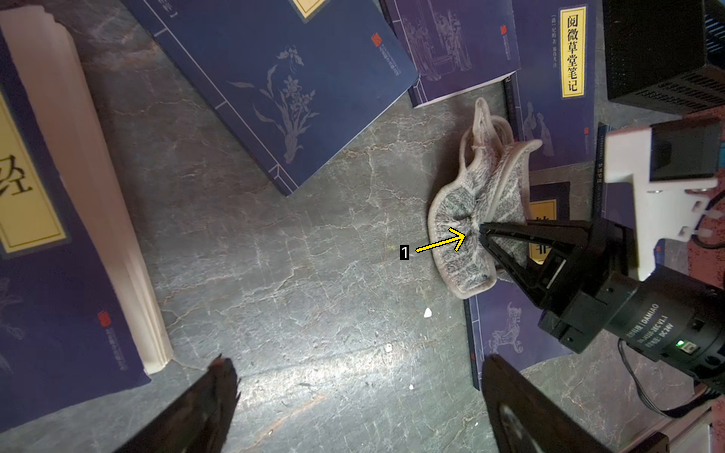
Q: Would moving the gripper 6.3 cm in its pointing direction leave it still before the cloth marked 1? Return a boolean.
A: True
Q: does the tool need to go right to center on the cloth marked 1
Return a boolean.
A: True
